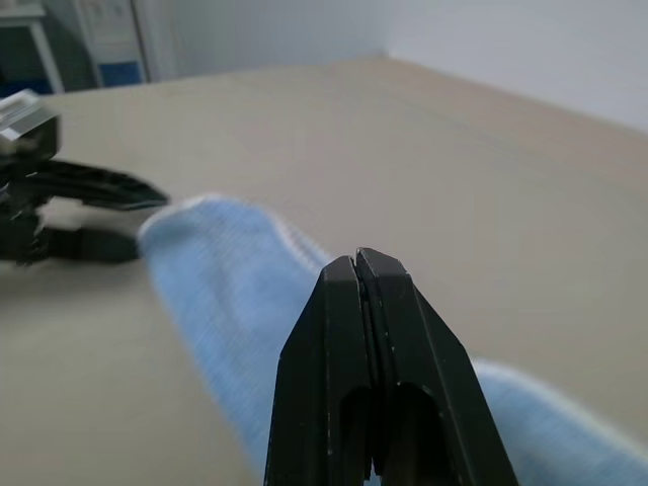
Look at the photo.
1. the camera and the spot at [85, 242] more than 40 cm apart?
No.
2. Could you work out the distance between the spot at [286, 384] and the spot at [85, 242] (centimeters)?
Close to 26.3 cm.
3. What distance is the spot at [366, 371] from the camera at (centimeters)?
The spot at [366, 371] sits about 6.0 cm away.
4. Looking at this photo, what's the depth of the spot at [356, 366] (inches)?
The camera is 2.4 in from the spot at [356, 366].
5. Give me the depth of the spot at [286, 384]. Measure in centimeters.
That's 6.1 cm.
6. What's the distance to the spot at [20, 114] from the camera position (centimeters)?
The spot at [20, 114] sits about 24.2 cm away.
